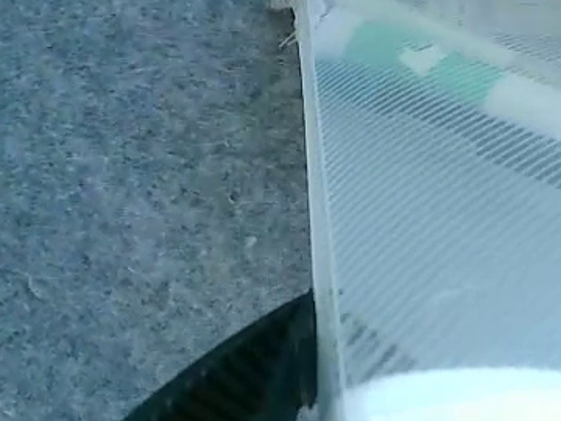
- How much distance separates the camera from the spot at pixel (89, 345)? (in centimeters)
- 27.5 cm.
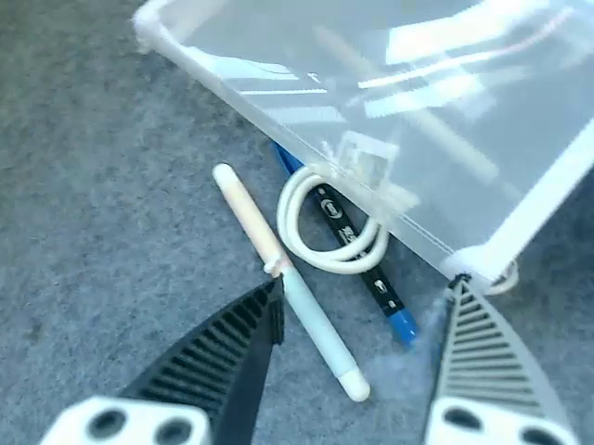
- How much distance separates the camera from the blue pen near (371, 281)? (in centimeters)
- 19.8 cm.
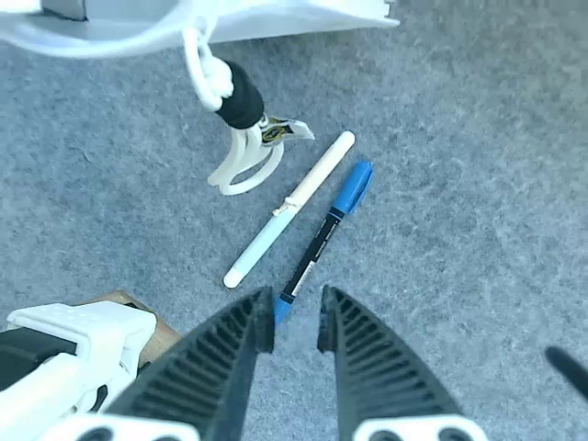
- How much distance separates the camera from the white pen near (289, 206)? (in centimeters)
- 30.0 cm.
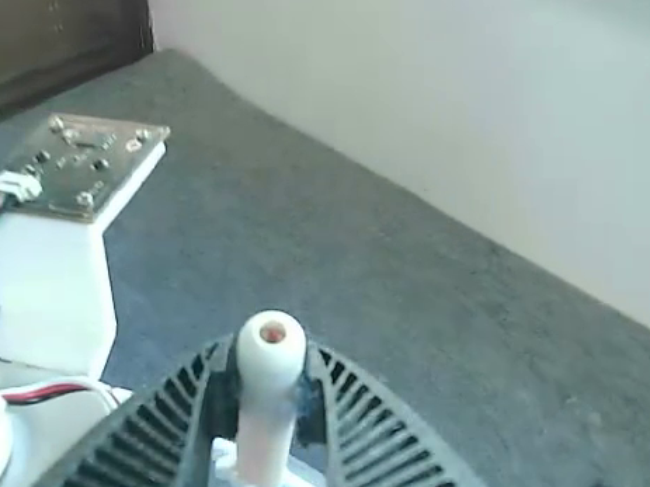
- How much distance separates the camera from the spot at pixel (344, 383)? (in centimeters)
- 11.3 cm.
